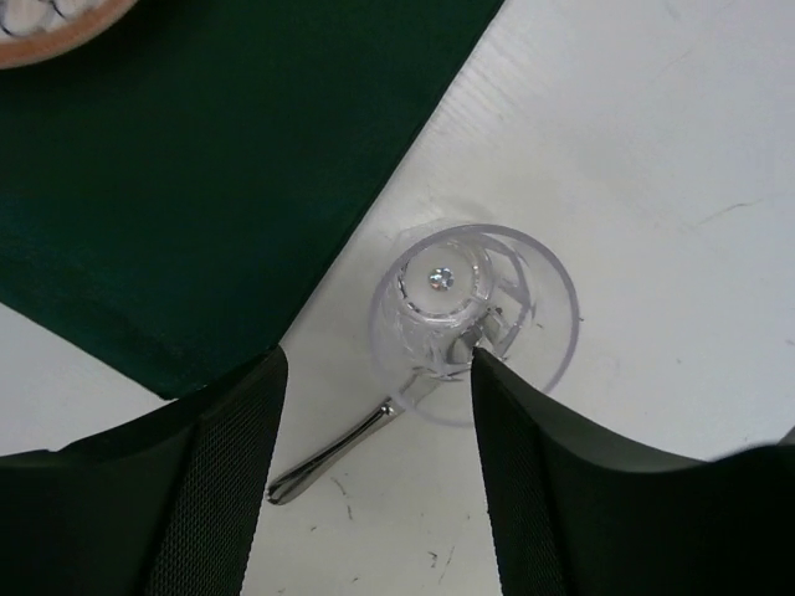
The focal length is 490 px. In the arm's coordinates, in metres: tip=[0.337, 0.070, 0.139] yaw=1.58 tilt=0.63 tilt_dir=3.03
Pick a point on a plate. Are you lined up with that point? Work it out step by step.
Plate: pixel (40, 30)
Where the gripper would land if it went straight down: (367, 277)
Error right in the image ≈ -0.134 m
Error up in the image ≈ 0.111 m
Image right, in the arm's axes = (cos(yaw), sin(yaw)) = (cos(1.58), sin(1.58)) = (-0.009, 1.000)
Image up, in the arm's axes = (-sin(yaw), cos(yaw)) = (-1.000, -0.009)
Move = error right × image right + error up × image up = -0.134 × (-0.009, 1.000) + 0.111 × (-1.000, -0.009) = (-0.110, -0.135) m
Goal = tip + move = (0.337, 0.070) + (-0.110, -0.135) = (0.227, -0.065) m
Length of the move = √((-0.110)² + (-0.135)²) = 0.174 m
Lined up (within 0.02 m)? 0.174 ≥ 0.02, so no
